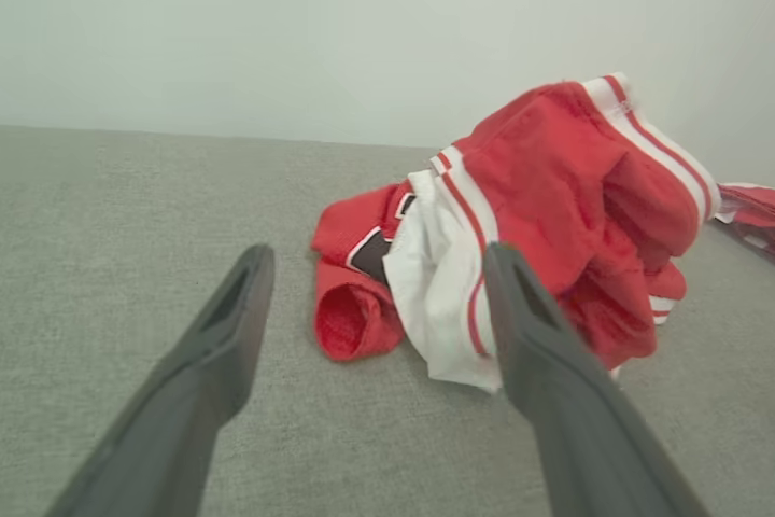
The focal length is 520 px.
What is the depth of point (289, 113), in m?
0.603
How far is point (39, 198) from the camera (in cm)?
28.4
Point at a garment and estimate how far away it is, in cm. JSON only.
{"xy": [564, 182], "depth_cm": 20.3}
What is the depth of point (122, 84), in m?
0.528
